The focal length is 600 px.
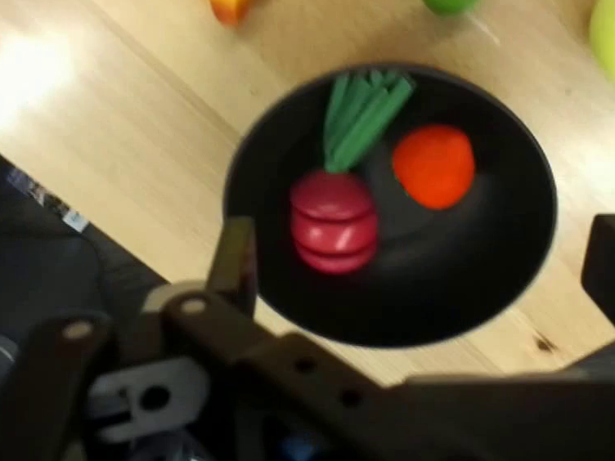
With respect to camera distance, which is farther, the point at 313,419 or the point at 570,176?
the point at 570,176

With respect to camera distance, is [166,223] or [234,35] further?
[166,223]

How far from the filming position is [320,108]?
0.328 meters

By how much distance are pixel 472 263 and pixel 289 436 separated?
0.285 m

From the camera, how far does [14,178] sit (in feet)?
4.701

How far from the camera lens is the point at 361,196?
1.098 feet

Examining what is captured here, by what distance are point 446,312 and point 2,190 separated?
137.2cm

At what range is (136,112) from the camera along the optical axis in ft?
1.199

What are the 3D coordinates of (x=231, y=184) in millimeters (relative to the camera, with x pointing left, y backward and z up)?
(39, -310, 24)

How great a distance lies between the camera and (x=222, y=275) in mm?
127

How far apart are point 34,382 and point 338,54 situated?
0.899 feet

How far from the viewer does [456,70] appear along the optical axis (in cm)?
32.9

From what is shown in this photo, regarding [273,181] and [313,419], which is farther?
[273,181]

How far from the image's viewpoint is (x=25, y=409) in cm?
8.7

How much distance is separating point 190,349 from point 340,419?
3.8 cm

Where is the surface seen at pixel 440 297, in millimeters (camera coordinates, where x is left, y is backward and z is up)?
(-81, -362, -40)

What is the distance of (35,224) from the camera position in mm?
1495
